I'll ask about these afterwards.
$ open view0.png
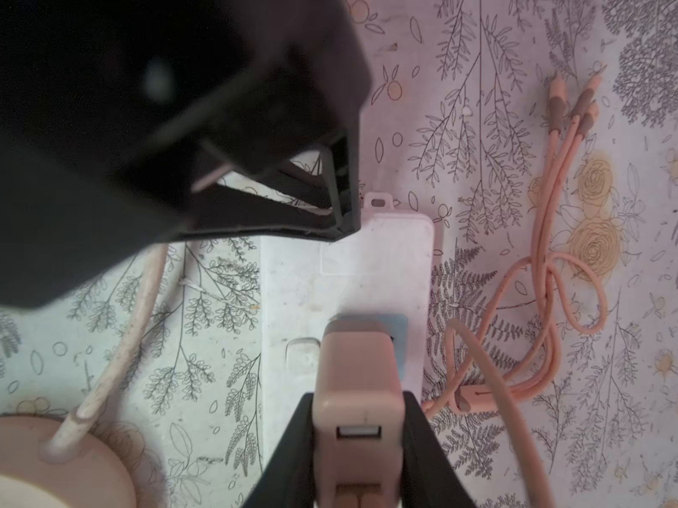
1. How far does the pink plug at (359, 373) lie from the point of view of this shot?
~8.4 centimetres
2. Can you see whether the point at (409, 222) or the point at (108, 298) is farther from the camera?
the point at (108, 298)
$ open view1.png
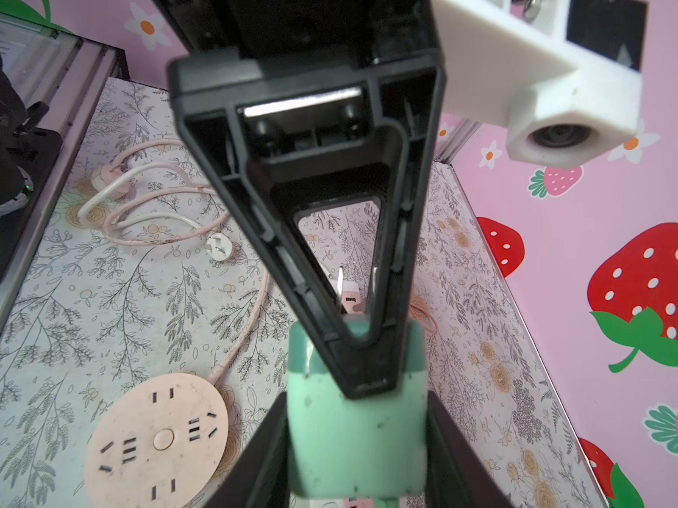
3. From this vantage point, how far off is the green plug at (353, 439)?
~7.8 centimetres
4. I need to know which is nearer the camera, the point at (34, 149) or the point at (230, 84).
the point at (230, 84)
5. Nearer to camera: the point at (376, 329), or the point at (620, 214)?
the point at (376, 329)
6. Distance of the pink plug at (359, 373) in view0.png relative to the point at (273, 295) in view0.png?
~5.2 centimetres
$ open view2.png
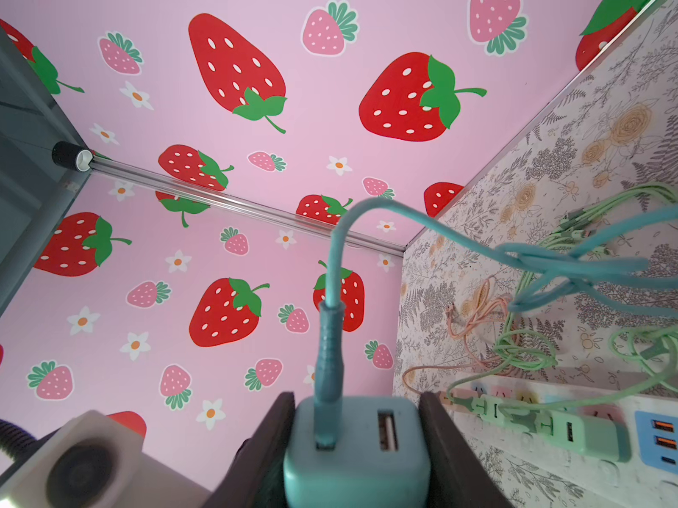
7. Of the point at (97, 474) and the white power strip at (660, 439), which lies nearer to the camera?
the point at (97, 474)
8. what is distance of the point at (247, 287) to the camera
~84.5 centimetres
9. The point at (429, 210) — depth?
~76.5 centimetres
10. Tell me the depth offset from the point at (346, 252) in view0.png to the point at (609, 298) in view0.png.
~6.3 centimetres
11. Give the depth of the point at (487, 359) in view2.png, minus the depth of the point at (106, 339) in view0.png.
27.6 centimetres
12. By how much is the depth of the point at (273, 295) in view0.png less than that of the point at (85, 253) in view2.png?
66.4 centimetres
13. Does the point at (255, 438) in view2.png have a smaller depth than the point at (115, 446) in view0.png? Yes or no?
yes
